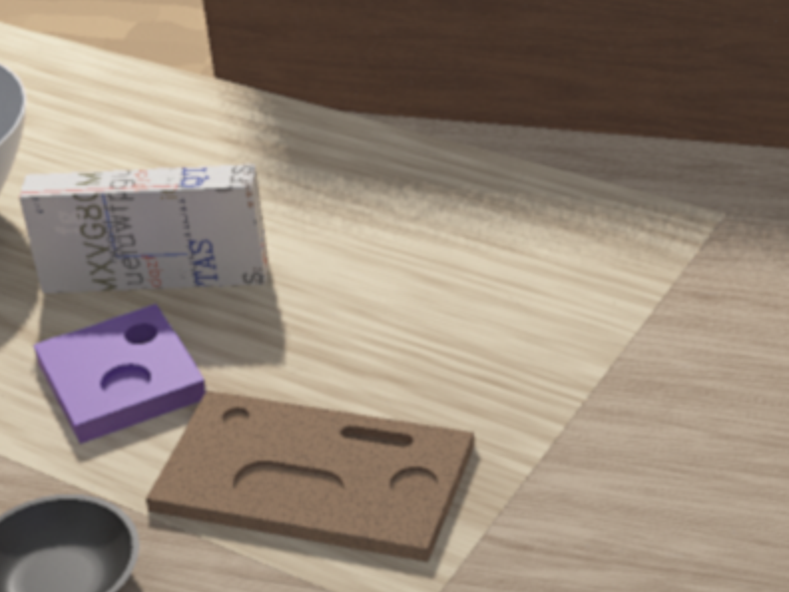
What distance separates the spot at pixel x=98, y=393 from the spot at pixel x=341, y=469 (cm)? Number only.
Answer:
14.3
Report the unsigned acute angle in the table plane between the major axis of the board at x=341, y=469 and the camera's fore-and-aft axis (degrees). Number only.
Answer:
70
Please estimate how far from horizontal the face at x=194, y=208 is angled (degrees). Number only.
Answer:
90
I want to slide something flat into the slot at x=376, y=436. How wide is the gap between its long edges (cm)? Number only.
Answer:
1.0
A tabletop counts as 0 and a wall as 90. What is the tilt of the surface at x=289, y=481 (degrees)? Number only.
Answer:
0
